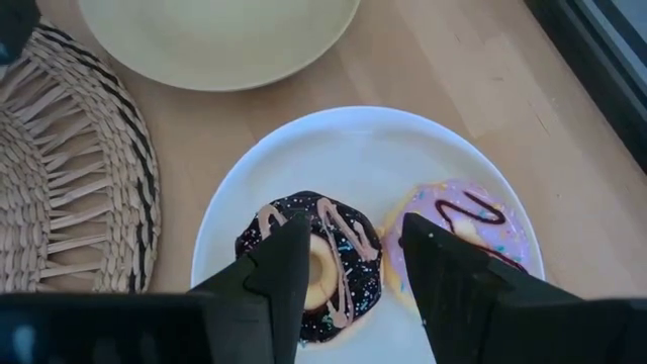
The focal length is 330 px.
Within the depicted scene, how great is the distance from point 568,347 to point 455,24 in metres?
0.263

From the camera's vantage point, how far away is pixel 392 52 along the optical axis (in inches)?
9.59

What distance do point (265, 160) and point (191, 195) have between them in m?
0.055

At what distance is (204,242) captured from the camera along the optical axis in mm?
182

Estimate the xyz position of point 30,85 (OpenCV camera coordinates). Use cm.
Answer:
(-19.9, -6.5, 22.3)

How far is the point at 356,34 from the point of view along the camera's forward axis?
0.247 metres

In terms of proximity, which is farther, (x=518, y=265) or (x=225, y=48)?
(x=225, y=48)

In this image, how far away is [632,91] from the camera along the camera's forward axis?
0.223m

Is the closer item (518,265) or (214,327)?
(214,327)

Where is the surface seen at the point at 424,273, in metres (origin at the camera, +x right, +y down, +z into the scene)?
(0.027, 0.025, 0.088)

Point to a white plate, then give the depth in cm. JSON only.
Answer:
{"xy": [302, 152], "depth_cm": 21.0}

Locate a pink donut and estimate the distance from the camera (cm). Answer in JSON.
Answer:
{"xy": [475, 228], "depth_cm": 18.2}

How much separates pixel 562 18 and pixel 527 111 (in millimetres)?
74

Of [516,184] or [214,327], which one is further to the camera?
[516,184]

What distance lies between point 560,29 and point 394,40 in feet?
0.403

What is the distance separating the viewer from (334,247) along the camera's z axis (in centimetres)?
17.3

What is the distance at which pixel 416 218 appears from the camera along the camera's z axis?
0.101 meters

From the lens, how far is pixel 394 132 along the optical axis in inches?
8.35

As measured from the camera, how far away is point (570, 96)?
23.8 centimetres
